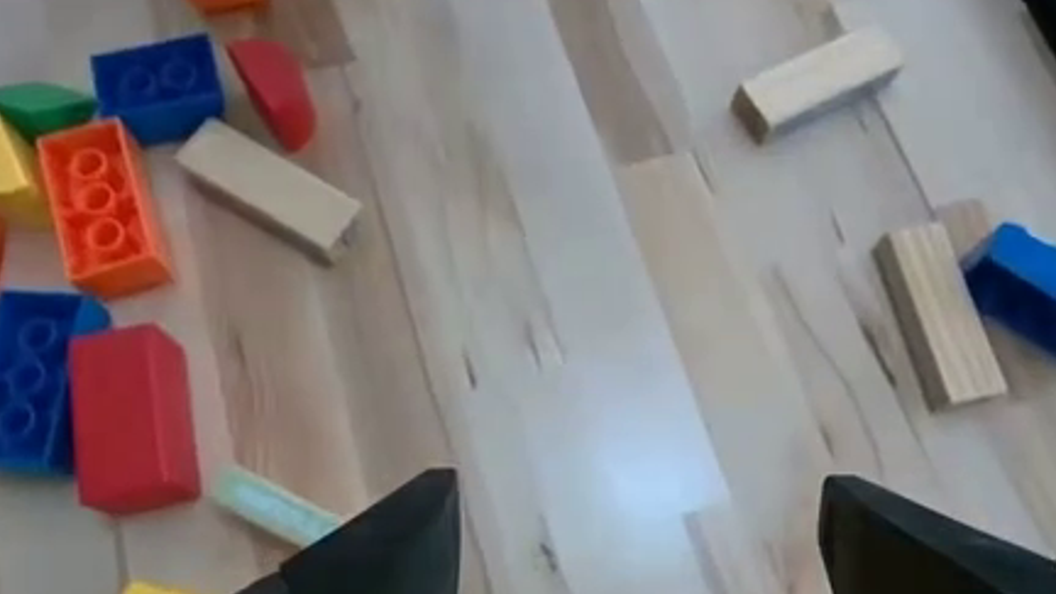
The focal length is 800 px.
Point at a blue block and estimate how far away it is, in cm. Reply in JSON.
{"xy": [15, 429], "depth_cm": 27.8}
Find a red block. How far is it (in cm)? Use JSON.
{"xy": [135, 451], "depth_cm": 26.5}
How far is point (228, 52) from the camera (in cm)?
31.9
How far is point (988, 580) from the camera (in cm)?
7.3
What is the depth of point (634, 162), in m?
0.345
